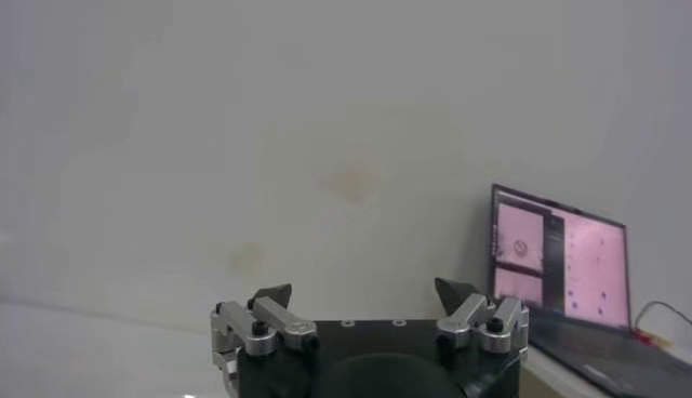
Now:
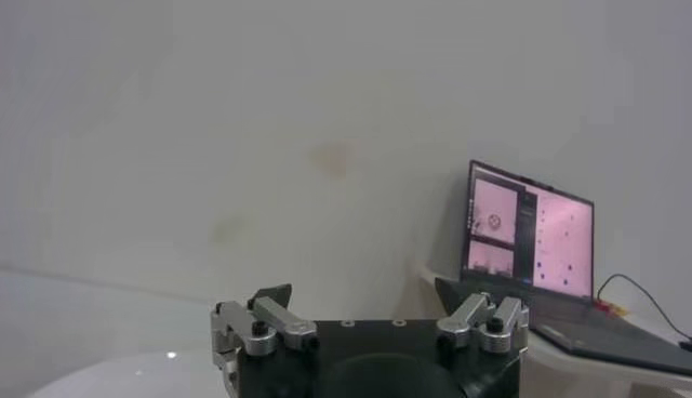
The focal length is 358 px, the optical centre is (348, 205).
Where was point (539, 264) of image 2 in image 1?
[570, 292]
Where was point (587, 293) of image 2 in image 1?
[624, 323]
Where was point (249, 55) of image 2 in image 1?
[265, 85]
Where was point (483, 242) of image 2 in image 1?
[510, 270]
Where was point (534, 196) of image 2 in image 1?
[561, 220]
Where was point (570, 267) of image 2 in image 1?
[604, 295]
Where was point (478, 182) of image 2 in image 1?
[501, 206]
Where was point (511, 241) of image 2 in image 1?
[540, 268]
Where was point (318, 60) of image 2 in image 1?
[334, 87]
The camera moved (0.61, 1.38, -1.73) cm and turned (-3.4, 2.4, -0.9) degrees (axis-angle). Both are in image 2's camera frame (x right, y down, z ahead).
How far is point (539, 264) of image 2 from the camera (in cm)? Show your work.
In image 1: (570, 292)
Lens distortion: small
With the camera's turn undone = (570, 292) rotated by (3.4, -2.4, 0.9) degrees = (546, 271)
Disparity in x = 546 - 539 = 7 px, too small to triangulate
Depth by eye ≈ 75.2 cm
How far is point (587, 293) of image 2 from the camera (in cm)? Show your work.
In image 1: (624, 323)
Lens distortion: small
With the camera's turn undone = (624, 323) rotated by (3.4, -2.4, 0.9) degrees = (595, 301)
Disparity in x = 595 - 587 = 8 px, too small to triangulate
Depth by eye ≈ 78.8 cm
